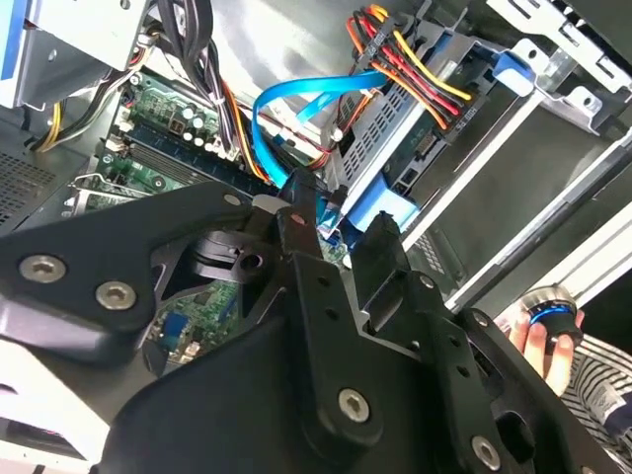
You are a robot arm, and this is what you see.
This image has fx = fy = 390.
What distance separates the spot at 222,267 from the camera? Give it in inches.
It's roughly 4.1in from the lens.
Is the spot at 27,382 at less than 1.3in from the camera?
no
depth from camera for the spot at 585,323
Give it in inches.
That's 27.5in.
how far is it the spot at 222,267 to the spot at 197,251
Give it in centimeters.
They're about 0.9cm apart.
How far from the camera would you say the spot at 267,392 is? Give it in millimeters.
66mm, roughly.
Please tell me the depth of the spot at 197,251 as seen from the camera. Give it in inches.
Maybe 3.9in.
